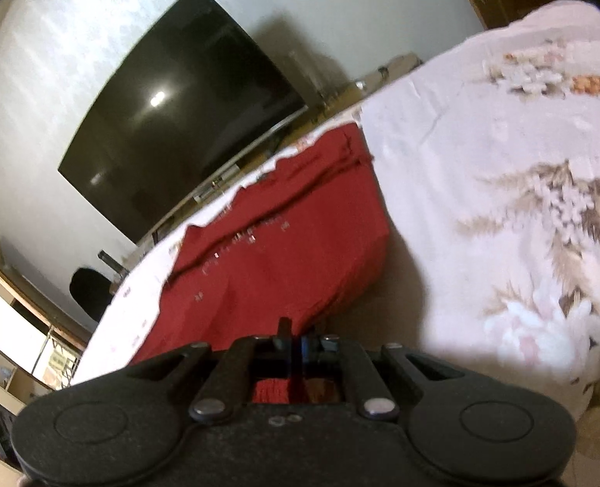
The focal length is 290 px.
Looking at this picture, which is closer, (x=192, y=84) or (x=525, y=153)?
(x=525, y=153)

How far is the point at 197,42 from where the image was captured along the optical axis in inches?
33.03

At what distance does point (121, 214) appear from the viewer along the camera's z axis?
1345mm

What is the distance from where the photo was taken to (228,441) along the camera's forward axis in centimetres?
4.4

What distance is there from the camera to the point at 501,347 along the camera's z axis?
0.133 meters

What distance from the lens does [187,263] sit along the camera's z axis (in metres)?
0.520

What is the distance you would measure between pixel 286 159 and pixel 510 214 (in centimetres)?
46.0

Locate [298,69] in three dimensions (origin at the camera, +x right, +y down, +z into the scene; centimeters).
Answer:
(-0.4, -71.4, 102.9)

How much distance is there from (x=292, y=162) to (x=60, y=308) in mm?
3194

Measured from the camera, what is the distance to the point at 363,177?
1.141 feet

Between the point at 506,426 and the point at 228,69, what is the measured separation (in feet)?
3.829

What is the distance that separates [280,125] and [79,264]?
2.153 m

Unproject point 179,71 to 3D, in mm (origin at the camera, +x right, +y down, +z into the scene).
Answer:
(-465, -680, 910)

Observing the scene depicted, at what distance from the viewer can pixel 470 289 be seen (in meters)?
0.175

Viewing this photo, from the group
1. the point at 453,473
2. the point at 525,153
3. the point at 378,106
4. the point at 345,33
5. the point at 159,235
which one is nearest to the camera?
the point at 453,473

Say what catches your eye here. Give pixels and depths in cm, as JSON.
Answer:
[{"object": "sheet", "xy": [496, 226], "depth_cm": 19.0}, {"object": "black chair", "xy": [90, 295], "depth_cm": 204.0}]

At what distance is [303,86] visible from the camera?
1087 millimetres

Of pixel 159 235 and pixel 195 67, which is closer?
pixel 195 67
